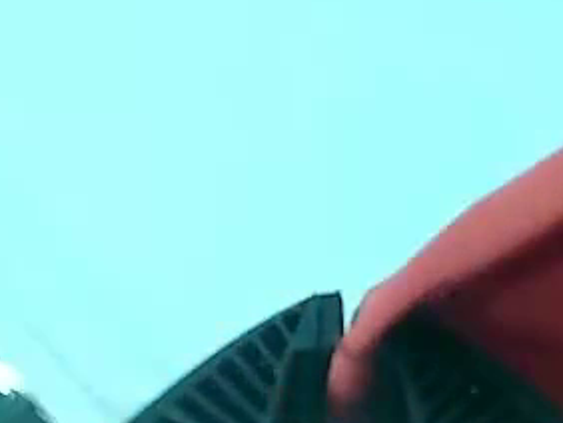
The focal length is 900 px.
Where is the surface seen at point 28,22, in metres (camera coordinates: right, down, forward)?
(-0.137, -0.104, 0.515)

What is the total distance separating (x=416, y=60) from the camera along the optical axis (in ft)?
1.585

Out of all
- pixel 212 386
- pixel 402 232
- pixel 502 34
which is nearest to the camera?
pixel 212 386

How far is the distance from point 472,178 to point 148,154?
18.5cm

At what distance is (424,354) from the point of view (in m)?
0.116

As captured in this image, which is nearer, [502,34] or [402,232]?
[502,34]

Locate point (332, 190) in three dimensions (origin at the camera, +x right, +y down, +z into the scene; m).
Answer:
(0.029, -0.012, 0.517)

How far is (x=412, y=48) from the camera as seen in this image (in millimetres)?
481

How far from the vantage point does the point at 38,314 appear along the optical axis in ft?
1.857

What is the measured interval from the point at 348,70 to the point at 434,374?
15.51 inches

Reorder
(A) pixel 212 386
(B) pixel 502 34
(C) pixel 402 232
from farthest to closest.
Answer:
(C) pixel 402 232, (B) pixel 502 34, (A) pixel 212 386

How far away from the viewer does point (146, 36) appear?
50.8 centimetres

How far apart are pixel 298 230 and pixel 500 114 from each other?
0.444ft

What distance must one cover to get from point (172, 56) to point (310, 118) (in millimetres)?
83

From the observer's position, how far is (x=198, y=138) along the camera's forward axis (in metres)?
0.521

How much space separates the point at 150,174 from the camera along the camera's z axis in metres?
0.532

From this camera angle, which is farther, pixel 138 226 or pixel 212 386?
pixel 138 226

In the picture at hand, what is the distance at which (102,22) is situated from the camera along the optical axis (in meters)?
0.509

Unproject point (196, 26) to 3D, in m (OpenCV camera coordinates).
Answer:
(-0.046, -0.101, 0.501)

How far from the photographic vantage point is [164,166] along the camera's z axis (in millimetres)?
529

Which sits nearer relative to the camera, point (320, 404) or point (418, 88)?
point (320, 404)

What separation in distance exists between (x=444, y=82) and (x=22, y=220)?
256 mm

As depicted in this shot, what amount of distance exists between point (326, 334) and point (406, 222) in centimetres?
39.8
